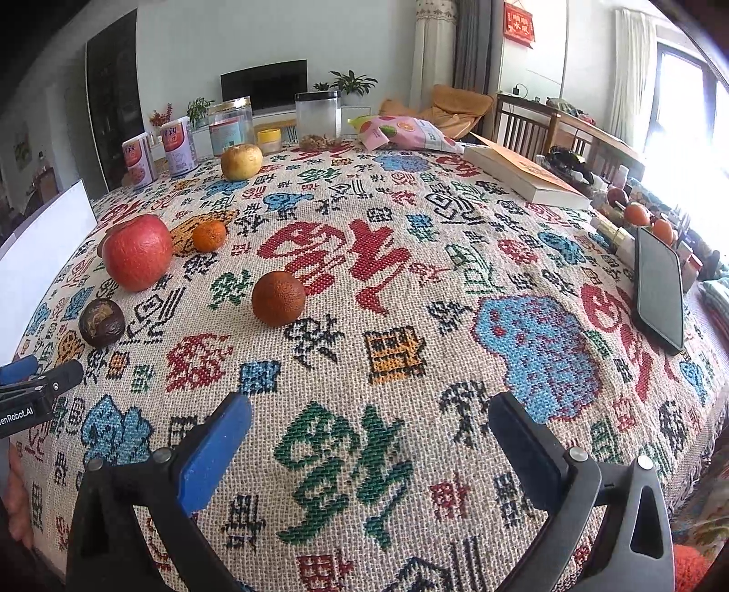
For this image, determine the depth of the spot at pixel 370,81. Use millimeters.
Roughly 2024 mm.
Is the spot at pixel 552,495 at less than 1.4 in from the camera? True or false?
False.
